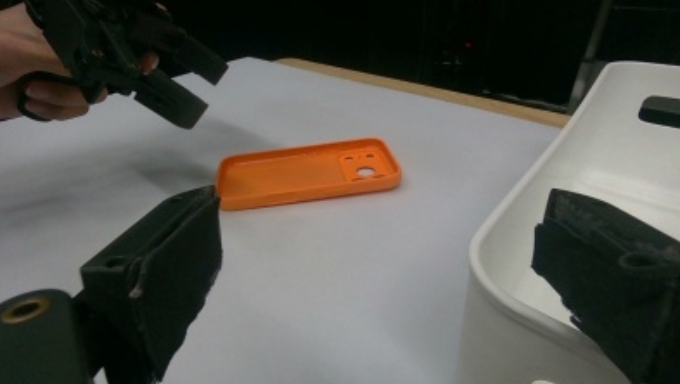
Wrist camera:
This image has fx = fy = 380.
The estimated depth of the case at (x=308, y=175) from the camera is 12.9 in.
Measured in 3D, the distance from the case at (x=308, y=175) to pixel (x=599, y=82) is 8.7 in.
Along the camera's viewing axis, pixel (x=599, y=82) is 9.2 in out.
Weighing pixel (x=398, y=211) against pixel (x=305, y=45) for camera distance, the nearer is pixel (x=398, y=211).
